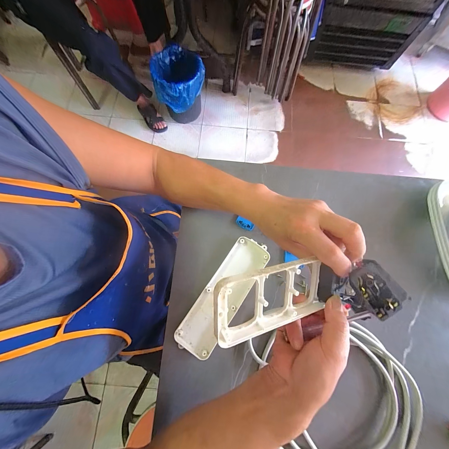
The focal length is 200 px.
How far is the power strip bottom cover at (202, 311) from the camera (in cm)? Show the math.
Edges: (256, 241), (188, 350)
True span ≈ 22.5 cm
Apparent span = sqrt((256 - 188)^2 + (350 - 241)^2) = 128 px
Distance from the camera = focal length * true span / apparent span = 200 * 22.5 / 128 = 35.2 cm
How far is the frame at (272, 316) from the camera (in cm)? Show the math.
Edges: (214, 316), (317, 289)
True span ≈ 11.4 cm
Apparent span = sqrt((317 - 214)^2 + (316 - 289)^2) = 106 px
Distance from the camera = focal length * true span / apparent span = 200 * 11.4 / 106 = 21.5 cm
